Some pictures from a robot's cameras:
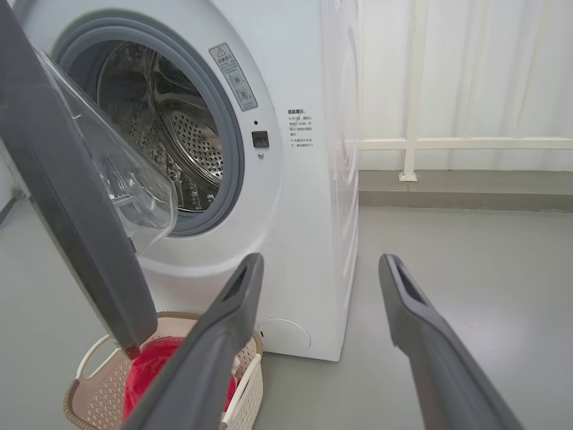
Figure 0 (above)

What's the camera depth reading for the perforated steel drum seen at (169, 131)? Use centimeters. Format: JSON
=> {"result_cm": 77.2}
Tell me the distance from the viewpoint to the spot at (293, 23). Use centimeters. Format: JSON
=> {"result_cm": 30.6}
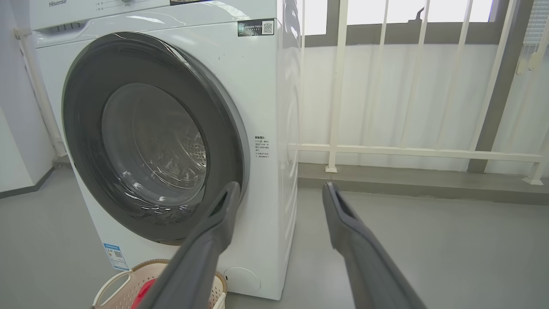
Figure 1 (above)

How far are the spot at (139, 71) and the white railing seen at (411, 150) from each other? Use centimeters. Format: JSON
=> {"result_cm": 130.0}
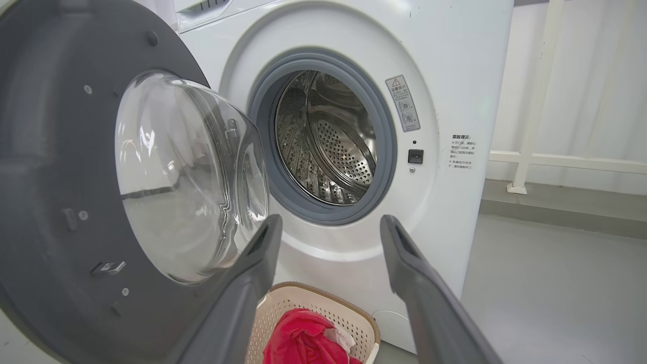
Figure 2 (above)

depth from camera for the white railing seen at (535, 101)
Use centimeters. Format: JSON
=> {"result_cm": 87.3}
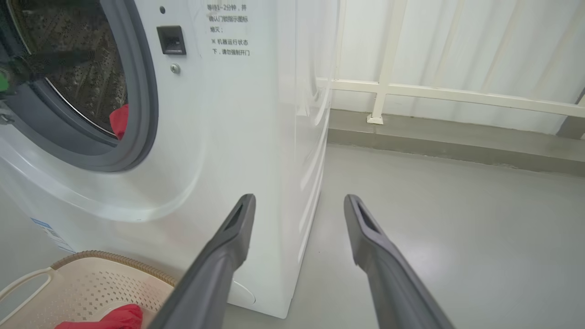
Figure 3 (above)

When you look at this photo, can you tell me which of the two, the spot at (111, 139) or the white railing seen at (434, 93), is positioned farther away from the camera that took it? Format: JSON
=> {"result": "white railing seen at (434, 93)"}
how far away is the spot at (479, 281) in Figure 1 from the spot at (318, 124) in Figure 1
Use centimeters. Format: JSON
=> {"result_cm": 94.7}
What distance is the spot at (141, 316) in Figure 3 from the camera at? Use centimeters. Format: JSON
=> {"result_cm": 36.8}
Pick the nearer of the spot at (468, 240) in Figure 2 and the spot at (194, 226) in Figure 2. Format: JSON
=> {"result": "spot at (194, 226) in Figure 2"}
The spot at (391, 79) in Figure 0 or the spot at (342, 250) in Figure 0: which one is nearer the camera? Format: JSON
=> {"result": "spot at (342, 250) in Figure 0"}
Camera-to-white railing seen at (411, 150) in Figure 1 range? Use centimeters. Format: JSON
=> {"result_cm": 116.9}
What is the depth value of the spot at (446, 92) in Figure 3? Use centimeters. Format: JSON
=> {"result_cm": 84.8}
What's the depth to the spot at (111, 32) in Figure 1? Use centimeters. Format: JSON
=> {"result_cm": 42.0}
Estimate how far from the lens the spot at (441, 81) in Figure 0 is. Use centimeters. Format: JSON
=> {"result_cm": 103.5}
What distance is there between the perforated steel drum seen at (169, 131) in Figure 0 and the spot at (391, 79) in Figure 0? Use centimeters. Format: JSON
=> {"result_cm": 80.6}
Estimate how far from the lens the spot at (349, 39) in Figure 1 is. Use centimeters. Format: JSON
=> {"result_cm": 110.9}
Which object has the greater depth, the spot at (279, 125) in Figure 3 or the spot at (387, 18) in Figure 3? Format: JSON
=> {"result": "spot at (387, 18) in Figure 3"}
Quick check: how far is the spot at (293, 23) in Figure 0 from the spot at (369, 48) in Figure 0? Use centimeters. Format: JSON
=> {"result_cm": 88.4}
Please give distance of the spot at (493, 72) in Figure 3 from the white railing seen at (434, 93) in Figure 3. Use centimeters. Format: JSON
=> {"result_cm": 23.5}
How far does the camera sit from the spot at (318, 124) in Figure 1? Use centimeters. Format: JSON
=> {"result_cm": 127.1}
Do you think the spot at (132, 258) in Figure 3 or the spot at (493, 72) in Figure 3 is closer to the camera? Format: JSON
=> {"result": "spot at (132, 258) in Figure 3"}
